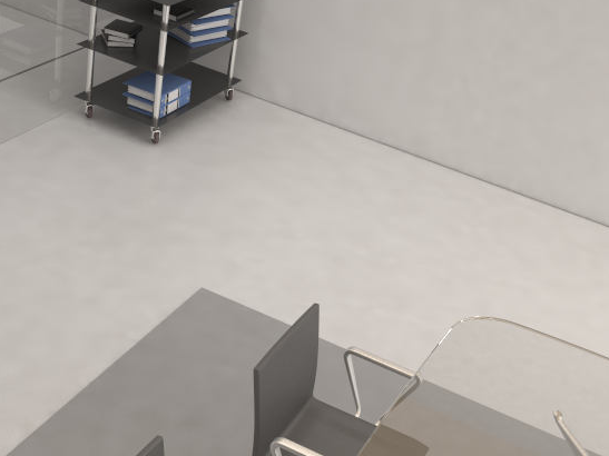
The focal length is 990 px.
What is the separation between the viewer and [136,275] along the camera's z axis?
4621 millimetres

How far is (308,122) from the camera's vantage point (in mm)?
6366

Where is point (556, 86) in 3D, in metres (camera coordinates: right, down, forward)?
(1.45, -0.82, 5.63)

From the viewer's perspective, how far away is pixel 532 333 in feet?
11.3

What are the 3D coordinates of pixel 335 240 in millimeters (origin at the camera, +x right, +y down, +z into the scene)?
(165, 67, 5173)

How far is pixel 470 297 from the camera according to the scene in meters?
4.92

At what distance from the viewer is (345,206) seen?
551 cm

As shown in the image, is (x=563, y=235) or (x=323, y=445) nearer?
(x=323, y=445)

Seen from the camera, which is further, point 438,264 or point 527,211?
point 527,211

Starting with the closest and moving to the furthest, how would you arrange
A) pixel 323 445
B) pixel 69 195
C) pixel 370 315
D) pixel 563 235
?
1. pixel 323 445
2. pixel 370 315
3. pixel 69 195
4. pixel 563 235

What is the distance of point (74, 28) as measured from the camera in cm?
567

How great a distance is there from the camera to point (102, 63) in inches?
239

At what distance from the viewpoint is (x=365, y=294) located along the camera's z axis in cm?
479

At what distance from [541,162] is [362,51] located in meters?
1.29

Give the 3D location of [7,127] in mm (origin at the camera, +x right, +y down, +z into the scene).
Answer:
(-1606, -546, 5458)

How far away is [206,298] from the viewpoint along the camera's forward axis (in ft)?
14.9

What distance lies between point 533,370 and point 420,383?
0.43 meters

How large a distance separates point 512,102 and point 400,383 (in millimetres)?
2248

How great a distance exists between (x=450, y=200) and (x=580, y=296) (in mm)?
1035

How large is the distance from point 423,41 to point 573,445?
11.2ft

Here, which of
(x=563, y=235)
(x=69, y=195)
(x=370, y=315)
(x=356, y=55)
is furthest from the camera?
(x=356, y=55)

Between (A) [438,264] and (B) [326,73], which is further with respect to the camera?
(B) [326,73]

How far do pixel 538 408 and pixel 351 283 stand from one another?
186 cm
